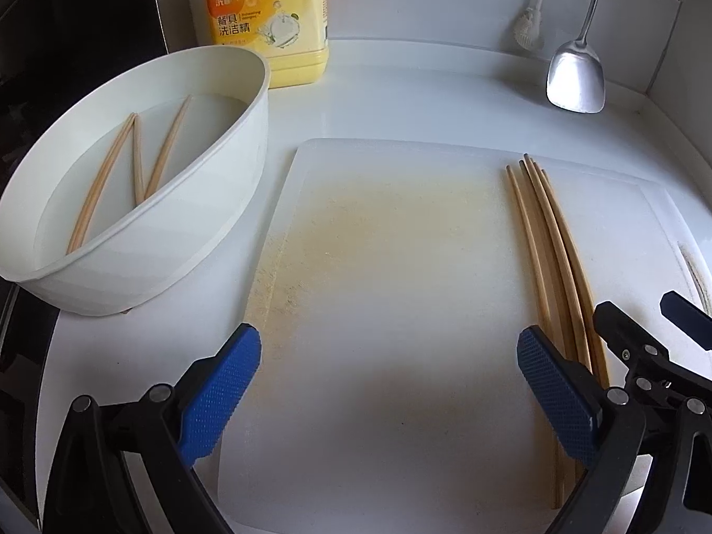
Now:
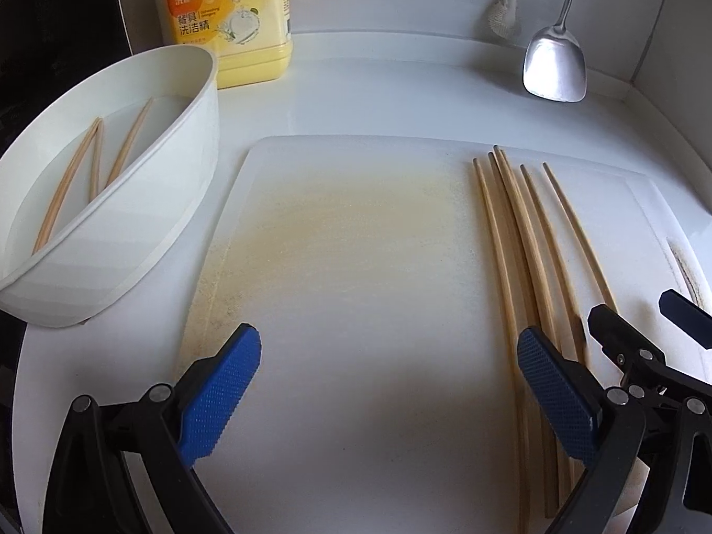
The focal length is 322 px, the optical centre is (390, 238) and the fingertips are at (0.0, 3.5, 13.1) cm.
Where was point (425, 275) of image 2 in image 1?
[470, 272]
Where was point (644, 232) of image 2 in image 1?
[657, 237]
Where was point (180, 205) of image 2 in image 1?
[235, 200]
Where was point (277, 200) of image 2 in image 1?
[329, 198]
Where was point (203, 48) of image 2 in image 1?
[249, 51]
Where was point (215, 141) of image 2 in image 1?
[265, 141]
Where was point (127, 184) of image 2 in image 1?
[193, 177]
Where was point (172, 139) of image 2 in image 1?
[237, 137]
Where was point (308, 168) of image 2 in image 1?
[356, 170]
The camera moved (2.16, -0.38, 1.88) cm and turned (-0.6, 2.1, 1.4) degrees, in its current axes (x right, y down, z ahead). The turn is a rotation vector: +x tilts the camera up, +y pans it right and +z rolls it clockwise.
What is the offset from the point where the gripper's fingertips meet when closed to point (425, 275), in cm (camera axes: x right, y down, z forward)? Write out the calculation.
Match in image 1: (470, 272)
Lens distortion: small
Corrected for the turn = (470, 272) rotated by (0.6, -2.1, -1.4) degrees = (458, 267)
Disparity in x = 458 - 425 = 33 px
Pixels from centre = 458 - 390 = 68 px
Depth = (focal length * move right - pixels from centre * move ahead) / disparity = (322 * 2.16 - 68 * 1.88) / 33 = (695.52 - 127.84) / 33 = 567.68 / 33 = 17.2 cm
Right of the camera = (x - centre x) * depth / focal length = (425 - 390) * 17.2 / 322 = 1.9 cm
Down from the camera = (y - centre y) * depth / focal length = (275 - 238) * 17.2 / 322 = 2.0 cm
From the fingertips = (right, down, depth) - fingertips = (1.9, 2.0, 17.2) - (0.0, 3.5, 13.1) = (1.9, -1.5, 4.1) cm
Between the fingers? no
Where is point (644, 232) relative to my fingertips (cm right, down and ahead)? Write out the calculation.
Match in image 1: (657, 237)
Lens distortion: too large to triangulate
Estimated depth: about 20.7 cm
Right of the camera: about 21.3 cm
Down from the camera: about -0.5 cm
From the fingertips = (right, down, depth) - fingertips = (21.3, -0.5, 20.7) - (0.0, 3.5, 13.1) = (21.3, -4.0, 7.6) cm
Between the fingers? no
